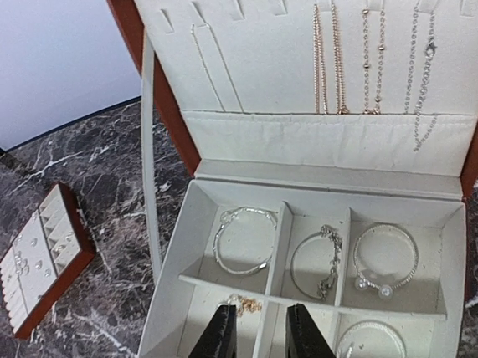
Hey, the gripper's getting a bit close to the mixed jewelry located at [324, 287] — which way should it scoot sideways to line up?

Right

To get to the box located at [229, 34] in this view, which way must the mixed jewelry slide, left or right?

Left

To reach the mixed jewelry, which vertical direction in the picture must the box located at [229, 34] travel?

Down

